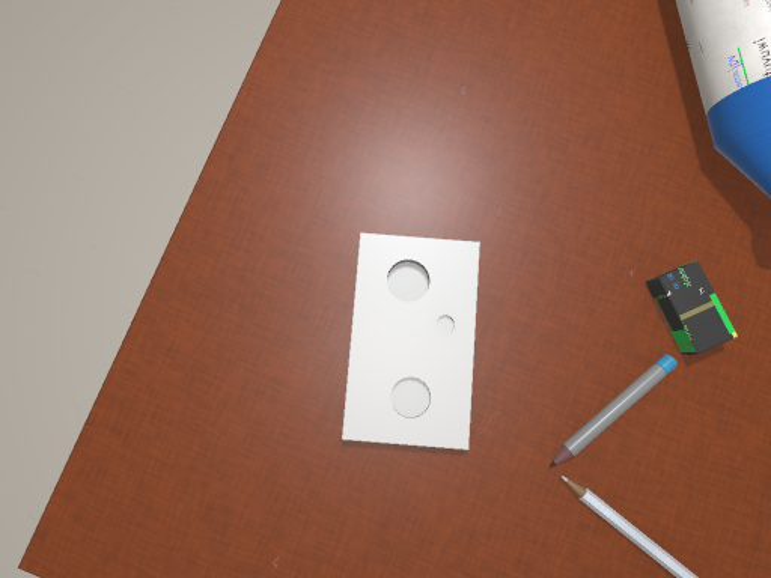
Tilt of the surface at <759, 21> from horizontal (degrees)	34 degrees
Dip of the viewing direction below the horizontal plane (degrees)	82 degrees
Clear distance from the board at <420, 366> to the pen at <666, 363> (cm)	5.3 cm
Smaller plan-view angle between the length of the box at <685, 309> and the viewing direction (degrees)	25 degrees
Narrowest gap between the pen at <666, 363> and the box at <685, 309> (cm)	0.9 cm
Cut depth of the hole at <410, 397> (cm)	0.5 cm
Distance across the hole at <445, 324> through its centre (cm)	1.2 cm
